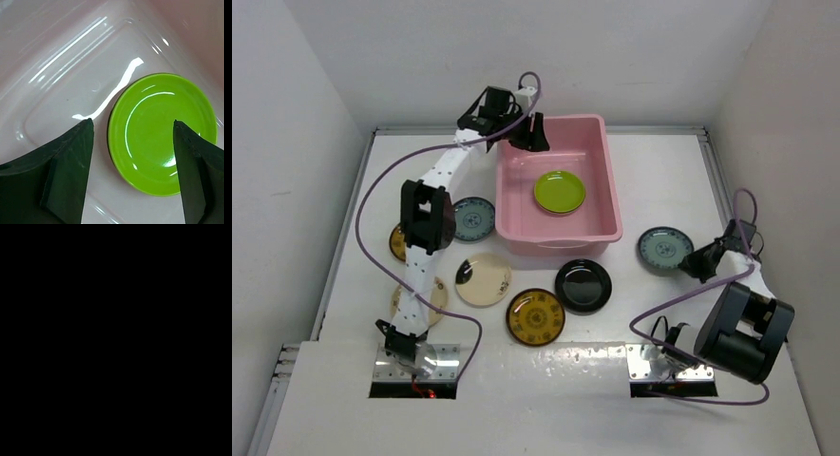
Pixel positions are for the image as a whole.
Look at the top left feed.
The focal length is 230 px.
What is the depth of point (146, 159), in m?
0.291
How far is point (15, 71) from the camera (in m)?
0.236
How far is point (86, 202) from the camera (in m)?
0.273
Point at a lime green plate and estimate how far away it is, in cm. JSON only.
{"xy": [160, 133], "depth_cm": 30.1}
